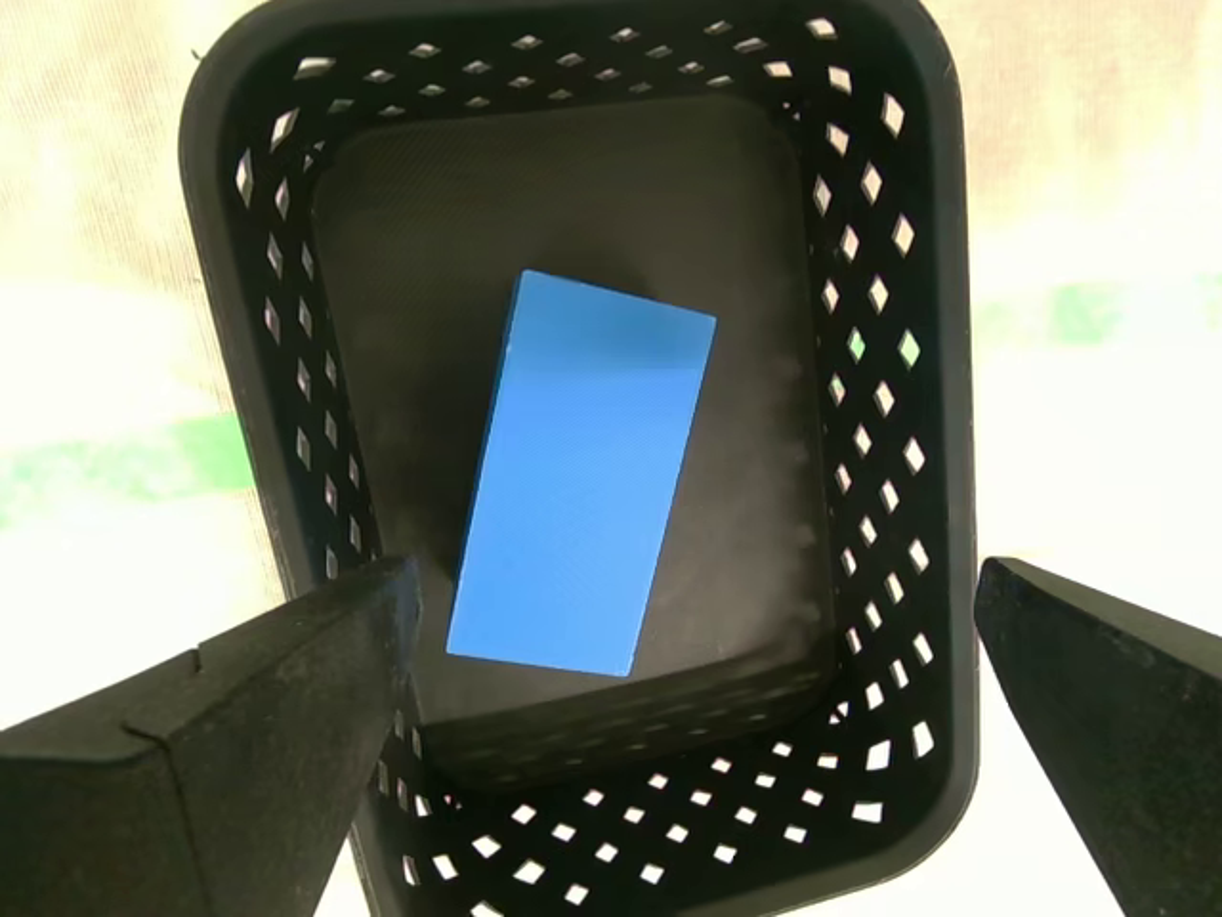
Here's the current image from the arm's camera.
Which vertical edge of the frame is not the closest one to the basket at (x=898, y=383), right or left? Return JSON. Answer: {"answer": "left"}
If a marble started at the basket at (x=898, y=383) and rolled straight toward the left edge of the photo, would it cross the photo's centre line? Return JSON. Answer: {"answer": "yes"}
